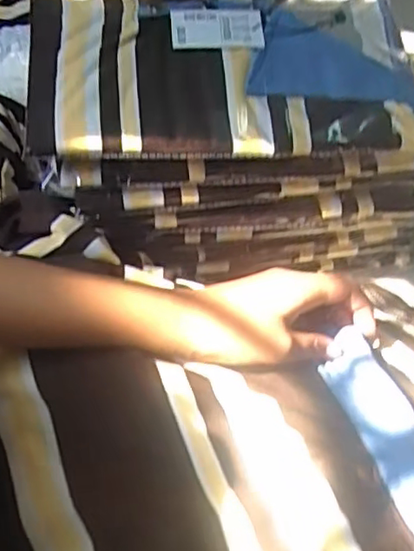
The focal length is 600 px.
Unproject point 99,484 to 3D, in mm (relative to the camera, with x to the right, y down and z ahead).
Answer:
(-53, 104, 284)

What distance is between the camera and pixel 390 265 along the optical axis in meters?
0.573

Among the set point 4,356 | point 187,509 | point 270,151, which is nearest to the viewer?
point 187,509

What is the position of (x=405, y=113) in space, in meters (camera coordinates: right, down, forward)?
(0.136, -0.108, 0.444)

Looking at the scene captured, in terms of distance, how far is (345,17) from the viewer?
19.19 inches

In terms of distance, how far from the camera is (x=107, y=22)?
46.5 centimetres

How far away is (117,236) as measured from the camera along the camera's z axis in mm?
468

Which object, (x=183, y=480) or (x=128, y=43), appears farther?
(x=128, y=43)

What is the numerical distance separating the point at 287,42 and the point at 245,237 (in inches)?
5.47

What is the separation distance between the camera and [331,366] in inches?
14.13

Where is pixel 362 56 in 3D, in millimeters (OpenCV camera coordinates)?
(110, -152, 467)

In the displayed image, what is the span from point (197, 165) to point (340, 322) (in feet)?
0.491

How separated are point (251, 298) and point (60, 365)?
0.362 ft

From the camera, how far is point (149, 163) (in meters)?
0.427

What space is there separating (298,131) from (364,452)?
23.3cm

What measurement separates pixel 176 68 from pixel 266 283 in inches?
7.47

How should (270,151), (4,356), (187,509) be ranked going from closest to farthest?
(187,509) → (4,356) → (270,151)

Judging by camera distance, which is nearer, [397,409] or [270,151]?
[397,409]

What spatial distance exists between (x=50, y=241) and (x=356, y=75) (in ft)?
0.806

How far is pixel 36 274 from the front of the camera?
29.8 cm

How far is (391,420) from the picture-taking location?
320 mm

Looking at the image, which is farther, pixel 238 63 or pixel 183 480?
pixel 238 63

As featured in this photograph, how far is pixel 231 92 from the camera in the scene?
0.448m
